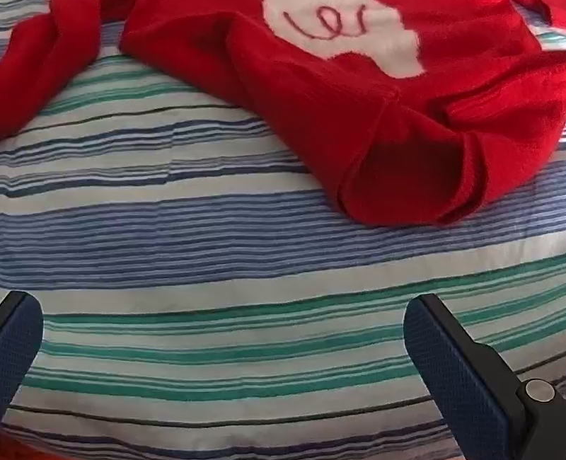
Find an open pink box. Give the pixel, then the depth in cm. Not visible
Does this frame include the striped bed cover? Yes
Is there a small red sweater in view? Yes
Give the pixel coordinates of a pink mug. Not in frame
ok so point (500, 93) and point (107, 49), which one is further away from the camera in this shot Point (107, 49)
